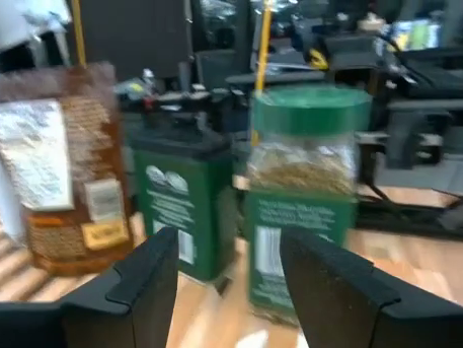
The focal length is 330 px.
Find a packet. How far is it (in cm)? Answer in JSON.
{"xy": [53, 105], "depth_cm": 18.2}
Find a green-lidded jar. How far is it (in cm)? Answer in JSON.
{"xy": [307, 117], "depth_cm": 12.1}
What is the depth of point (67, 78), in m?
0.18
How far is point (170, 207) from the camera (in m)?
0.19
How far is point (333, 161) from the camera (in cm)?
12.7
